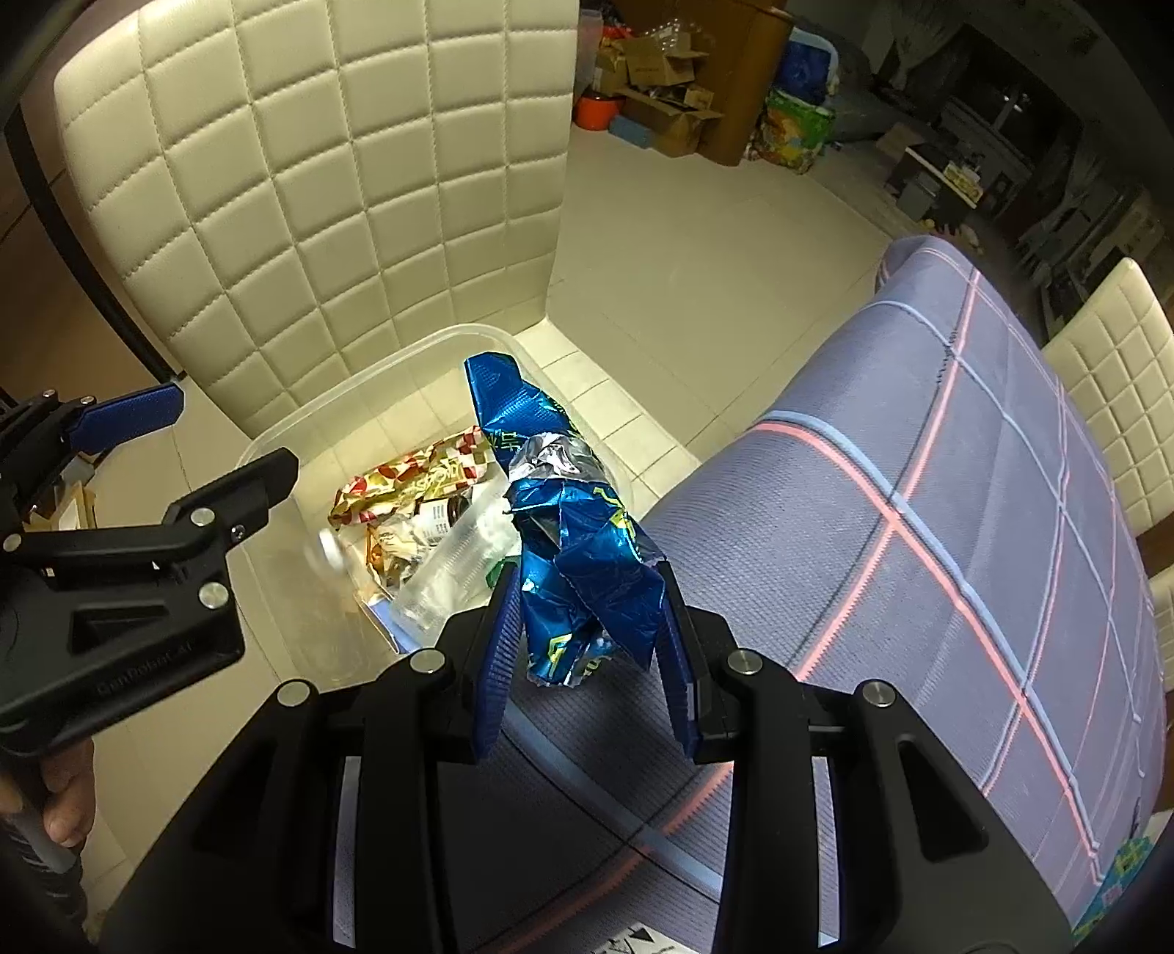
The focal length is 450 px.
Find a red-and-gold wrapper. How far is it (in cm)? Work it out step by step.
Pixel: (450, 465)
Edges: (397, 458), (419, 505)
Size in the image = √((419 − 397)² + (505 − 458)²) = 52 px
True size ≈ 4.8 cm
Depth = focal length × true size ÷ size in the image = 450 × 4.8 ÷ 52 = 41.5 cm
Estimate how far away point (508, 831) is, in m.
0.106
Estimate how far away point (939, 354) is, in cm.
22.6
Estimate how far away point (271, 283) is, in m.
0.263
